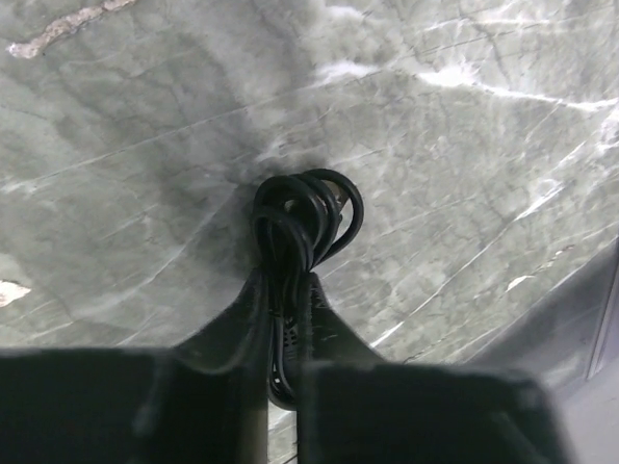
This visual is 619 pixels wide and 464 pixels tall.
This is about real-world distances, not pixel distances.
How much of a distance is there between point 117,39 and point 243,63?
0.102 ft

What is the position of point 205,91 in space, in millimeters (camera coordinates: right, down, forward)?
(-28, -38, 108)

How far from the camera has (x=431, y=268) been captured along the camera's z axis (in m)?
0.200

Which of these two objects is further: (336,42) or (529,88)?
(529,88)

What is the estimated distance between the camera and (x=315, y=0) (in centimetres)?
10.7

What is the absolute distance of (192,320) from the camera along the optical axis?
15.0cm

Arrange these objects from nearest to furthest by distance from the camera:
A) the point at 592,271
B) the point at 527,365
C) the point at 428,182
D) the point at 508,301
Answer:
the point at 428,182 < the point at 508,301 < the point at 592,271 < the point at 527,365

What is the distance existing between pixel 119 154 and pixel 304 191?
0.054 meters

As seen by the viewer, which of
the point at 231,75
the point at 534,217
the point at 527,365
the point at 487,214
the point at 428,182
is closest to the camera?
the point at 231,75

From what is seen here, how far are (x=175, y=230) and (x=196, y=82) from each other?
0.149ft

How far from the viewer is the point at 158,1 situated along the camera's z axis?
92 mm

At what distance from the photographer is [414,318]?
0.219 meters

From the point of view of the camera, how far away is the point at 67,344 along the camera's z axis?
132 millimetres

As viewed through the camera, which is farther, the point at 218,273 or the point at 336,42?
the point at 218,273

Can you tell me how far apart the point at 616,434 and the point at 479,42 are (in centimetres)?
19.9

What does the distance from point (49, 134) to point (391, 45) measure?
98 millimetres

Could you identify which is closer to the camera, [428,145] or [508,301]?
[428,145]

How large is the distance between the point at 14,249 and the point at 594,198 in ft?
0.906

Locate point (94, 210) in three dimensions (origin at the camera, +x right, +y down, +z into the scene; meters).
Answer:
(-0.060, -0.006, 0.112)

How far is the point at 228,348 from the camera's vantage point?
0.078m

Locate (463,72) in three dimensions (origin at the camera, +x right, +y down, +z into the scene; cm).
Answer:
(5.4, -5.6, 14.2)

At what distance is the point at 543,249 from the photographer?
0.240 meters

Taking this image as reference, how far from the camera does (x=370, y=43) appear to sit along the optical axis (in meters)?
0.121
